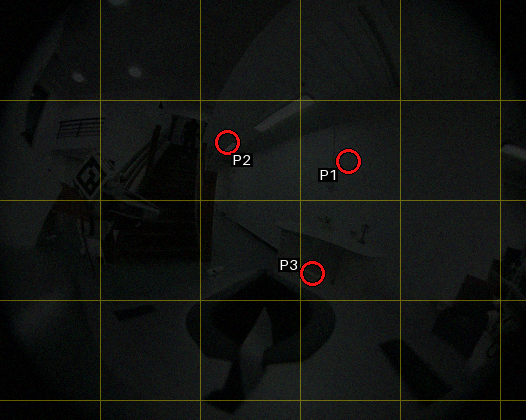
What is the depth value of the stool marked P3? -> approx. 1.09m
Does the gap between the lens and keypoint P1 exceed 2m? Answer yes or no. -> no
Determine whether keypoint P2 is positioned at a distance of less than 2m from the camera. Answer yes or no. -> no
